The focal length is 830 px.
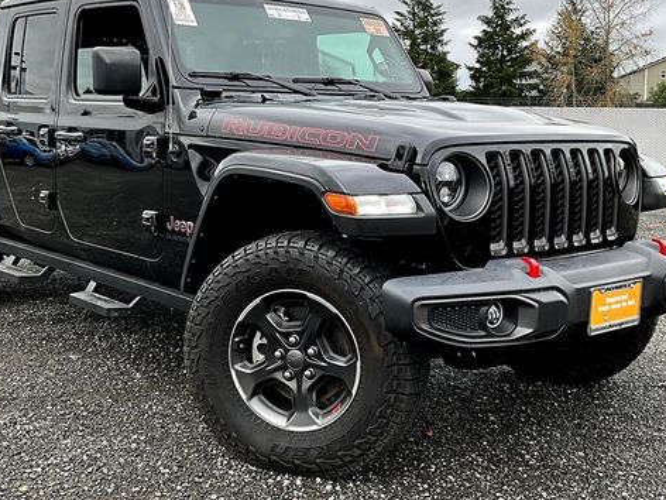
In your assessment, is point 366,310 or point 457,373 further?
point 457,373

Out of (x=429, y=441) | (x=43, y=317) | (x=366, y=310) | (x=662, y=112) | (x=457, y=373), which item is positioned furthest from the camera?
(x=662, y=112)

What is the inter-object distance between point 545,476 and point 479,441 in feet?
1.21

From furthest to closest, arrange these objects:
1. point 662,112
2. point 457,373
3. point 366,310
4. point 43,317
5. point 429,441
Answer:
point 662,112 > point 43,317 > point 457,373 > point 429,441 > point 366,310

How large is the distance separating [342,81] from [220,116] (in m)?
0.92

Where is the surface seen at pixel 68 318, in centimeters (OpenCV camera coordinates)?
(-167, 43, 521)

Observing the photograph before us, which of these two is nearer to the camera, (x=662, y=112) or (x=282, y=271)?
(x=282, y=271)

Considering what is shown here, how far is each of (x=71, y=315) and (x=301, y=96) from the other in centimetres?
239

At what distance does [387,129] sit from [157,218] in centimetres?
123

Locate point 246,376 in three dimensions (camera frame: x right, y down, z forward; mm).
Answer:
(-319, 464, 3057)

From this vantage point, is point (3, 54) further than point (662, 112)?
No

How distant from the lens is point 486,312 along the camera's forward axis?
2.69m

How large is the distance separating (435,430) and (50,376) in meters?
1.93

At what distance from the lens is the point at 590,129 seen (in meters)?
3.47

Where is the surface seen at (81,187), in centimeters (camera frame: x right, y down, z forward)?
(-125, -31, 410)

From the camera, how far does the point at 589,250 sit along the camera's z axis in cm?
330

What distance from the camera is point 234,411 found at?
10.1 ft

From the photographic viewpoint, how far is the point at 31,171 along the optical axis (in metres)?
4.45

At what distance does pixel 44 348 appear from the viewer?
180 inches

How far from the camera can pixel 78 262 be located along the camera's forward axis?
4.28 metres

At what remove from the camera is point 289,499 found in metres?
2.85

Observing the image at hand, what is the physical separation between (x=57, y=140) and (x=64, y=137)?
0.25 feet

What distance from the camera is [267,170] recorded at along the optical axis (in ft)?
9.77
